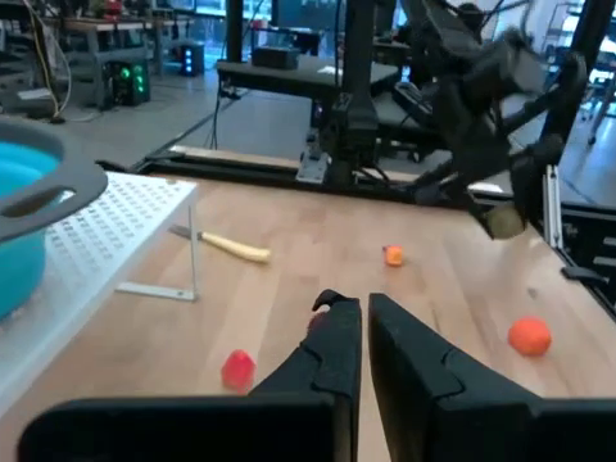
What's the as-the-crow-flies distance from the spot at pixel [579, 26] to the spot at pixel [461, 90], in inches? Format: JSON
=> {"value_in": 13}
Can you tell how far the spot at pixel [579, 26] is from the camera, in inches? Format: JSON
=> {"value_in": 25}
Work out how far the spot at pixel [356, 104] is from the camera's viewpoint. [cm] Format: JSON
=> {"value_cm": 72}
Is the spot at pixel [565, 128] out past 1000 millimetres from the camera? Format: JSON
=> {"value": false}
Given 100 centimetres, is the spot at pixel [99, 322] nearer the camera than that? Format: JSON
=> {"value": true}
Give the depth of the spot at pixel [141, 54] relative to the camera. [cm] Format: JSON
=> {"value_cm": 511}
